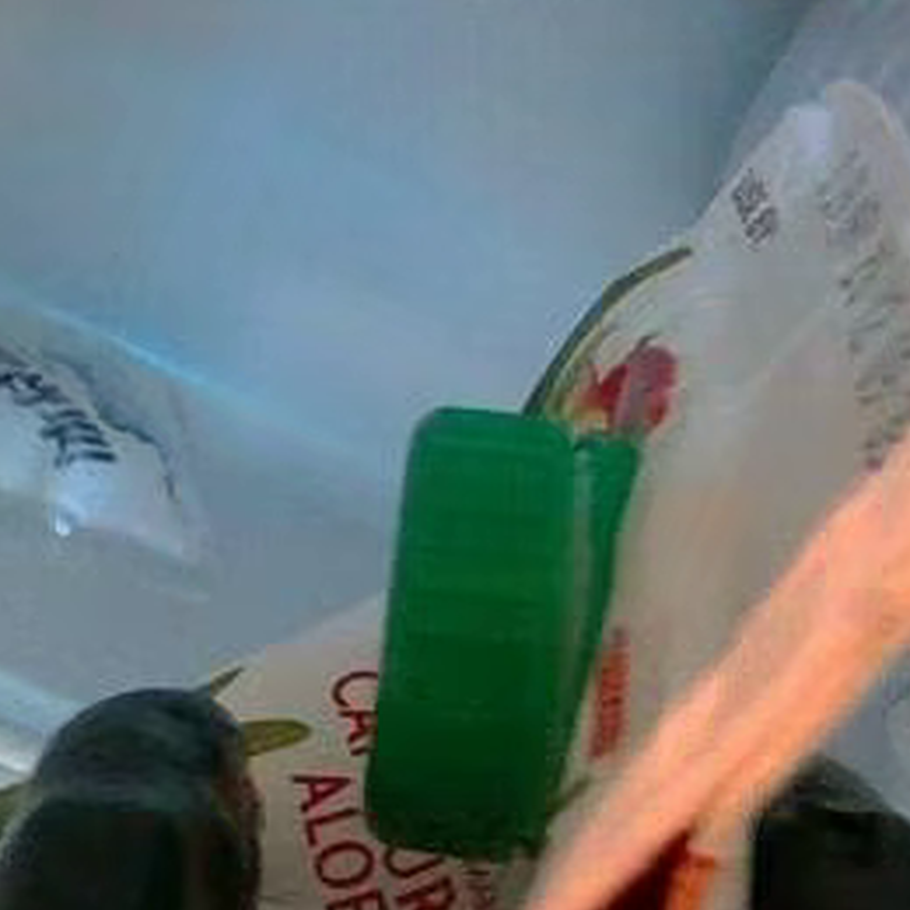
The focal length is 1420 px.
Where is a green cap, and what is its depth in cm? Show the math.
Location: (481, 628)
Edges: (386, 614), (593, 654)
Size in the image = sqrt((593 - 386)**2 + (654 - 614)**2) = 211 px
Physical size ~ 1.3 cm
Depth = focal length * physical size / size in the image = 1420 * 1.3 / 211 = 8.7 cm
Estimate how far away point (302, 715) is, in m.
0.101
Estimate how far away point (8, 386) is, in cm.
25.7
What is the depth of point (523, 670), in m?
0.084
